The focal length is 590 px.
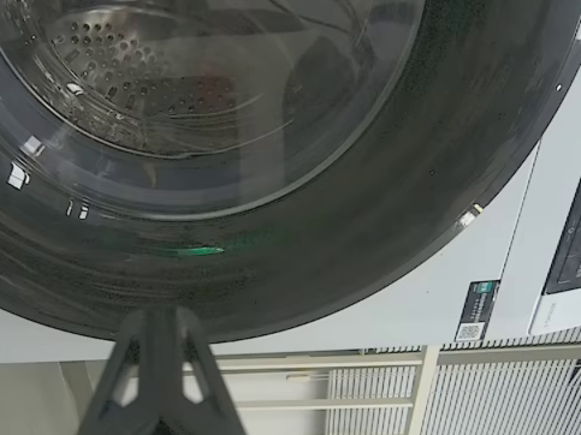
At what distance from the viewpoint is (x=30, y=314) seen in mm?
416

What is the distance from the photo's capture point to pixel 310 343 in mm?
469

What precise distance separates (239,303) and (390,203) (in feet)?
0.43

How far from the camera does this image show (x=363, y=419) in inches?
73.10

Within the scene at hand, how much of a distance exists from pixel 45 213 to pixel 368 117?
0.25 m

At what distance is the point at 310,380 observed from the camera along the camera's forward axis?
5.906ft

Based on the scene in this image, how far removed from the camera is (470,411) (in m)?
1.83

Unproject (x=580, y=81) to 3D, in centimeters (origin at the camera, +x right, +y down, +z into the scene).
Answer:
(17.9, -8.4, 40.6)

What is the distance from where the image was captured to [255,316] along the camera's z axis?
44.6 cm

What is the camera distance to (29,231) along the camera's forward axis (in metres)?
0.42

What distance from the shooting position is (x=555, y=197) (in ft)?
1.45

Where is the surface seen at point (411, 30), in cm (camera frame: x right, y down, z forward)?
(7.3, -11.5, 38.7)

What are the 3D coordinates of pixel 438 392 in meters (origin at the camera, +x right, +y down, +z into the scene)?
(0.432, 0.520, 1.784)

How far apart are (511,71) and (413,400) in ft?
5.12

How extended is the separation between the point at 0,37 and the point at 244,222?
0.22 metres

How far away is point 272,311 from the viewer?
446 mm
